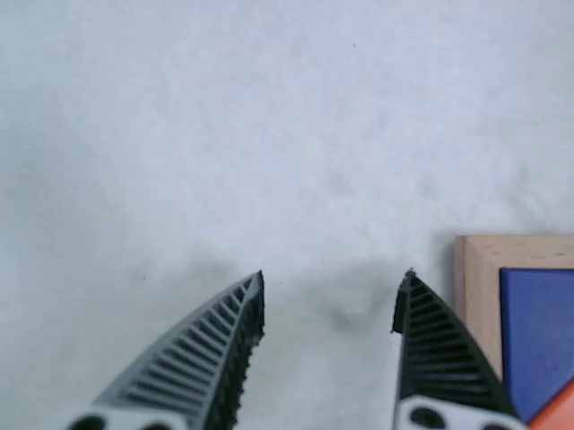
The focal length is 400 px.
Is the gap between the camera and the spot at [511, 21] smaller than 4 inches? Nope
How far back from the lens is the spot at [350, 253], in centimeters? 13.6 centimeters
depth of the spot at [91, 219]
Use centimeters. 14.9 centimeters
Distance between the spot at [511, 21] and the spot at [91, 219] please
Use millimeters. 163 millimeters
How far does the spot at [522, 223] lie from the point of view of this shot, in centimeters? 13.0 centimeters
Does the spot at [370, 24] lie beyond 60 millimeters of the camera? Yep
